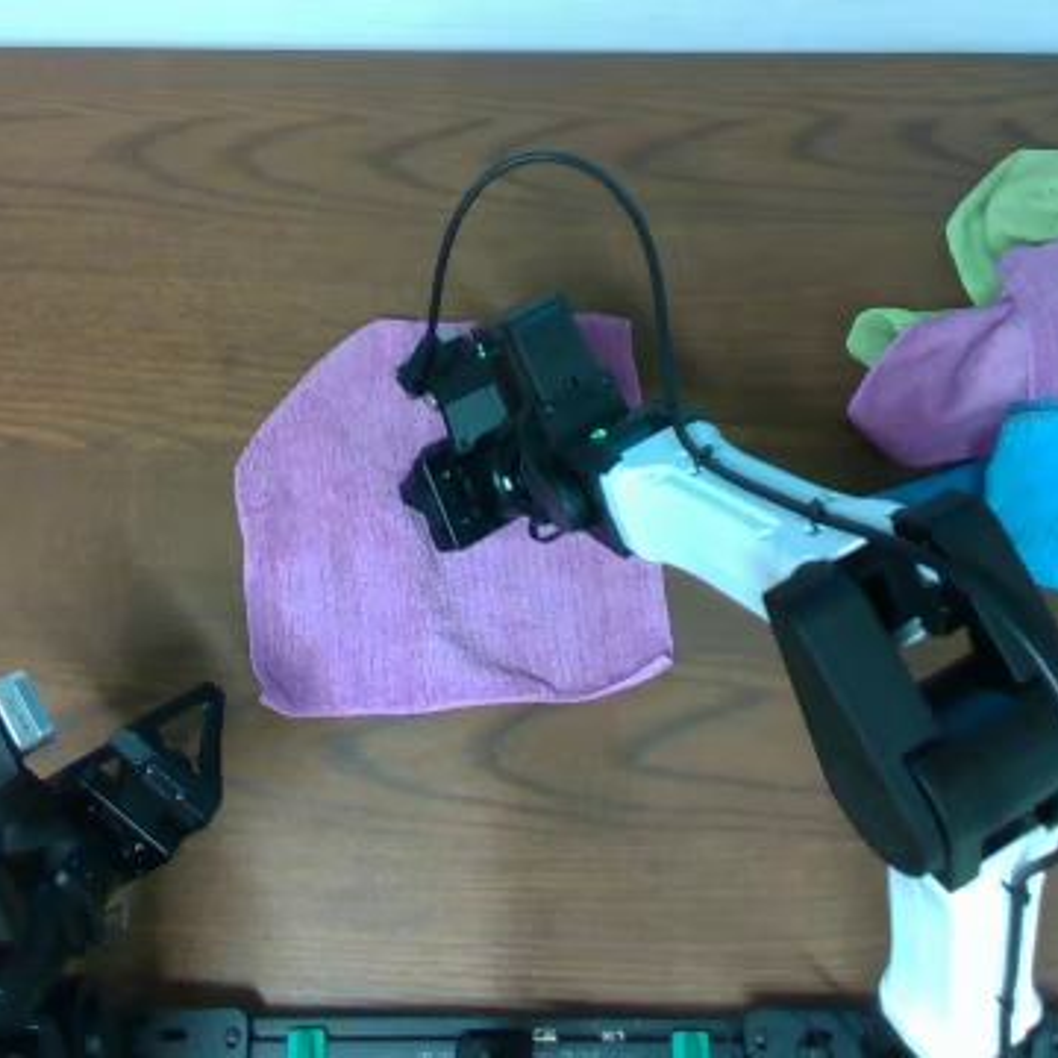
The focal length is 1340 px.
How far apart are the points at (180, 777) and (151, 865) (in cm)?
5.2
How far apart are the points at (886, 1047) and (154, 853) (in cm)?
40.2
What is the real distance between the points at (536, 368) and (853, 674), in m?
0.298
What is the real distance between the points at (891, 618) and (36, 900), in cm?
42.8
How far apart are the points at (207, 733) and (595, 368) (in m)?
0.294
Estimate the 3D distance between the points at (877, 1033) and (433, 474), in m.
0.401
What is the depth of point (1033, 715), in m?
0.506
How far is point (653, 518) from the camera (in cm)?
65.2
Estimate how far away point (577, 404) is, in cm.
74.4
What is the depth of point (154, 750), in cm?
69.3
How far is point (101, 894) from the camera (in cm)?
69.2
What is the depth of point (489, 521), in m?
0.850
